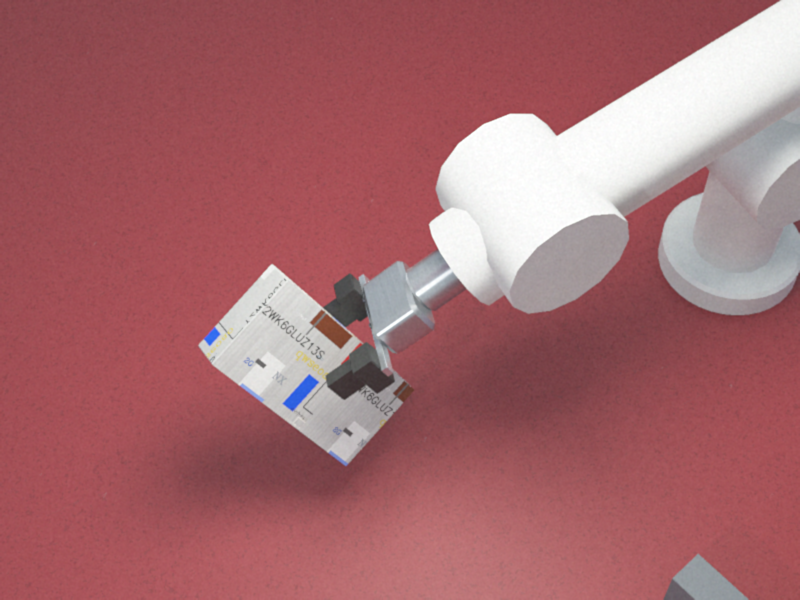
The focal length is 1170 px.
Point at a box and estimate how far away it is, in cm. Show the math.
Location: (297, 363)
Edge pixels: (270, 408), (342, 326)
Apparent size = √((342 − 270)² + (408 − 326)²) = 109 px
Physical size ≈ 9.1 cm
Distance from the camera = focal length × physical size / apparent size = 1170 × 9.1 / 109 = 97.7 cm
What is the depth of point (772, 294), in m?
1.17
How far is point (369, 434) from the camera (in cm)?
103.6
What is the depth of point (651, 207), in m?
1.28
